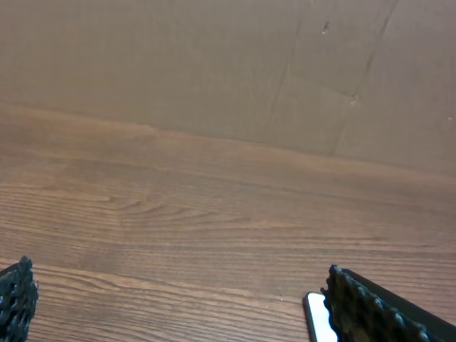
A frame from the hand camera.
Looking through the wrist camera, the vertical separation between the gripper's forward line and the phone is 174 mm down.
The lateral move that lines the hand up with the phone is 126 mm to the right.
Ignoring sideways offset, the phone is ahead of the fingertips along the gripper's axis by 130 mm.
